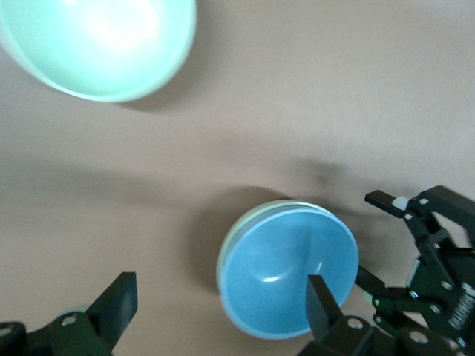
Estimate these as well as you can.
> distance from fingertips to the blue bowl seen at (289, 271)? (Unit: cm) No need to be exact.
17
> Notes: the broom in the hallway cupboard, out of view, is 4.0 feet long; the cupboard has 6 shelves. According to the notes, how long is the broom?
The broom is 4.0 feet long.
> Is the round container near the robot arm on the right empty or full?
Empty
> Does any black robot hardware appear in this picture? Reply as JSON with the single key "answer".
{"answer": "yes"}
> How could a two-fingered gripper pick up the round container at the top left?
Pinch its rim gently
